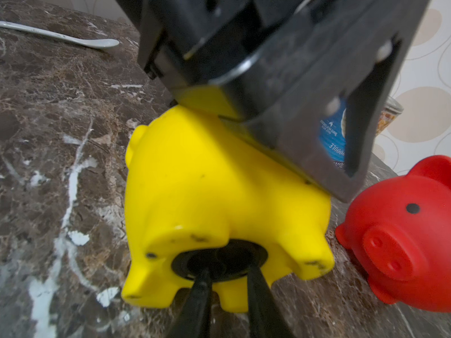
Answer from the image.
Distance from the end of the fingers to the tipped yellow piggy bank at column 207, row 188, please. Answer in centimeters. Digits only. 5.2
